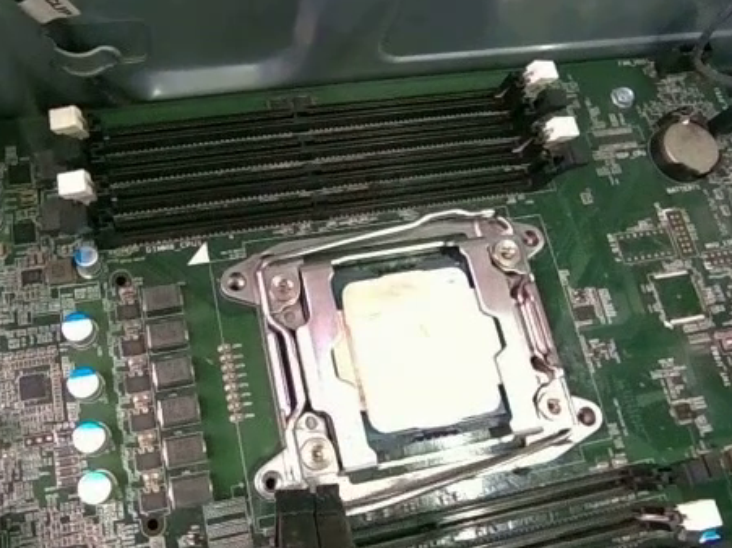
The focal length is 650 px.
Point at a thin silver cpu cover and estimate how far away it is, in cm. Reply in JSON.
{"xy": [289, 339], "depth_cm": 17.9}
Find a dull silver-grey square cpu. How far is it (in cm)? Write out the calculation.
Pixel: (426, 349)
Endpoints: (334, 359), (500, 340)
Span in pixels = √((500 - 334)² + (359 - 340)²) = 167 px
Physical span ≈ 4.9 cm
Distance = focal length × physical span / span in pixels = 650 × 4.9 / 167 = 19.1 cm
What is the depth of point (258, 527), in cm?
16.8
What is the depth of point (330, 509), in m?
0.138
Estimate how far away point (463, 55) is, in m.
0.214
